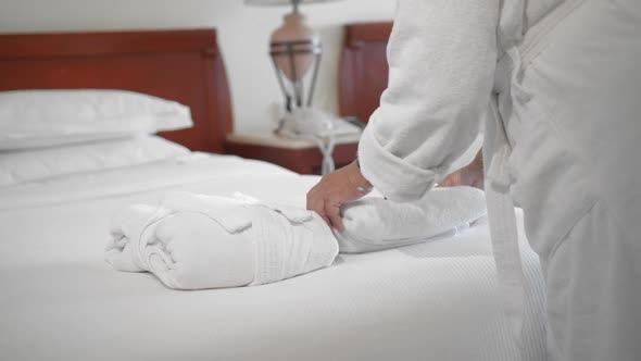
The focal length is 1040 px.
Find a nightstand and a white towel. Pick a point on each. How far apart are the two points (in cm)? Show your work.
Nightstand: at (290, 150), depth ≈ 342.2 cm
White towel: at (218, 240), depth ≈ 192.1 cm
Offset in the image plane ≈ 22.8 cm
Depth offset = 342.2 - 192.1 = 150.1 cm
Distance = √(offset in the image plane² + depth offset²) = √(22.8² + 150.1²) = 151.8 cm
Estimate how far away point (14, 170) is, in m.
2.748
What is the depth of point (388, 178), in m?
1.850
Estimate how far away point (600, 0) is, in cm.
176.9
